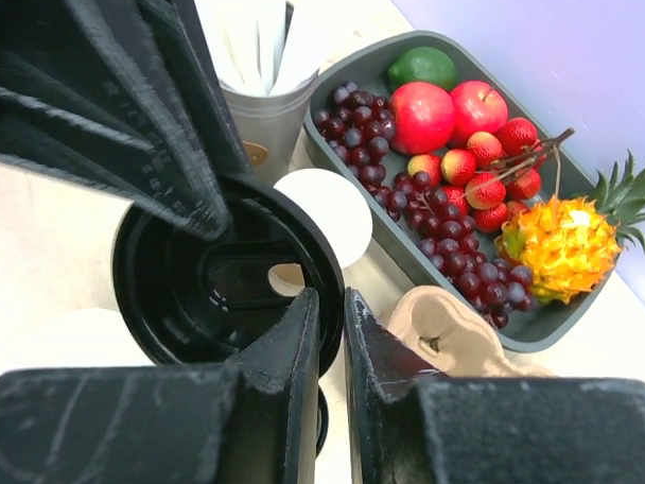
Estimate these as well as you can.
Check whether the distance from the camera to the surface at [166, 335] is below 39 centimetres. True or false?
true
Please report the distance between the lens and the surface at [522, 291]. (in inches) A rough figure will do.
15 inches
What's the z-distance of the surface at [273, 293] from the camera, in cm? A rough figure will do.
16 centimetres
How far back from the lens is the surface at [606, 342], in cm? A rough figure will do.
47 centimetres
